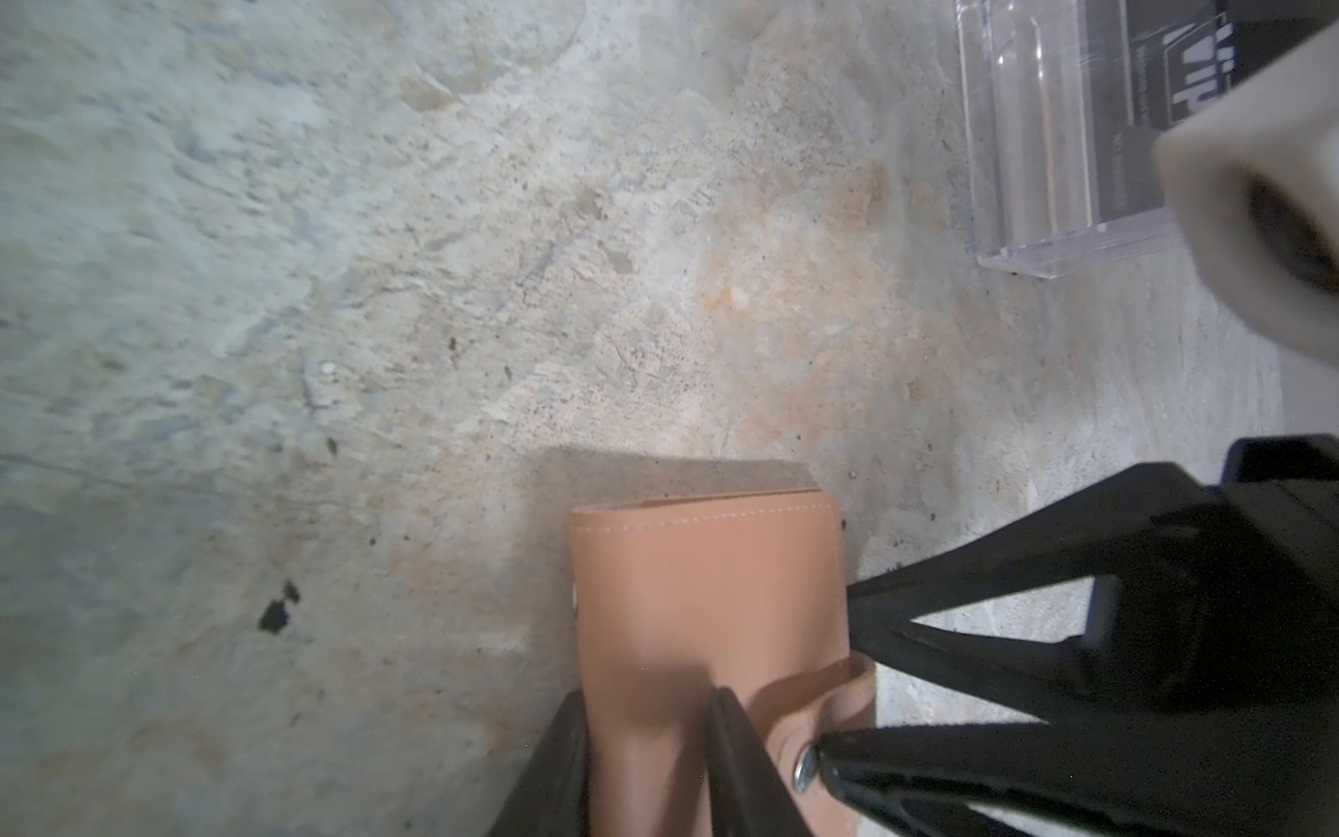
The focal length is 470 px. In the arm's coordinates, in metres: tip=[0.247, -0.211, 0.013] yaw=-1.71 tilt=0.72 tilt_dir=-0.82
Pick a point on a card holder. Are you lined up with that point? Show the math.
Card holder: at (696, 579)
Where the gripper would land if it went straight down: (645, 712)
Error right in the image ≈ 0.009 m
Error up in the image ≈ 0.024 m
Image right, in the arm's axes = (cos(yaw), sin(yaw)) = (cos(-1.71), sin(-1.71)) = (-0.139, -0.990)
Image up, in the arm's axes = (-sin(yaw), cos(yaw)) = (0.990, -0.139)
Move = error right × image right + error up × image up = 0.009 × (-0.139, -0.990) + 0.024 × (0.990, -0.139) = (0.023, -0.012) m
Goal = tip + move = (0.247, -0.211) + (0.023, -0.012) = (0.270, -0.223) m
Length of the move = √(0.023² + (-0.012)²) = 0.026 m
Lined up (within 0.02 m)? 0.026 ≥ 0.02, so no
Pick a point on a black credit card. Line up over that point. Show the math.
Black credit card: at (1188, 95)
Where the gripper would land if it went straight down: (645, 712)
Error right in the image ≈ 0.191 m
Error up in the image ≈ 0.167 m
Image right, in the arm's axes = (cos(yaw), sin(yaw)) = (cos(-1.71), sin(-1.71)) = (-0.139, -0.990)
Image up, in the arm's axes = (-sin(yaw), cos(yaw)) = (0.990, -0.139)
Move = error right × image right + error up × image up = 0.191 × (-0.139, -0.990) + 0.167 × (0.990, -0.139) = (0.139, -0.212) m
Goal = tip + move = (0.247, -0.211) + (0.139, -0.212) = (0.386, -0.423) m
Length of the move = √(0.139² + (-0.212)²) = 0.254 m
Lined up before the move (within 0.02 m)? 0.254 ≥ 0.02, so no
